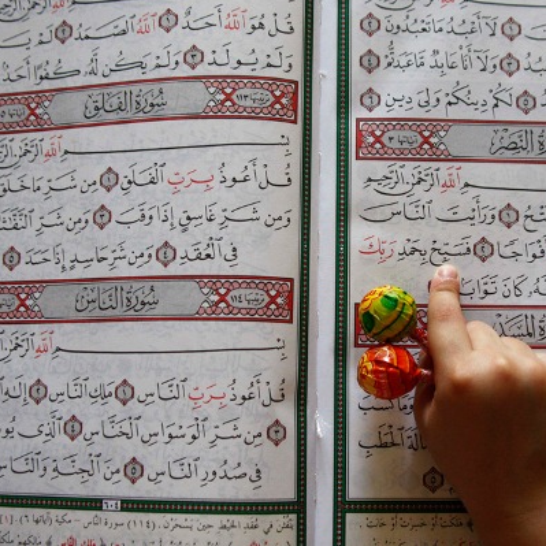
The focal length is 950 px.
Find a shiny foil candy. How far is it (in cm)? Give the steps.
Location: (387, 371)
Edges: (357, 370), (422, 372)
Size in the image = sqrt((422 - 357)**2 + (372 - 370)**2) = 65 px
Real size ~ 2.6 cm
Distance = focal length * real size / size in the image = 950 * 2.6 / 65 = 38.0 cm
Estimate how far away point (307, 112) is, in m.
0.423
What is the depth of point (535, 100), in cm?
42.9
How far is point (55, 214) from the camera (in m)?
0.433
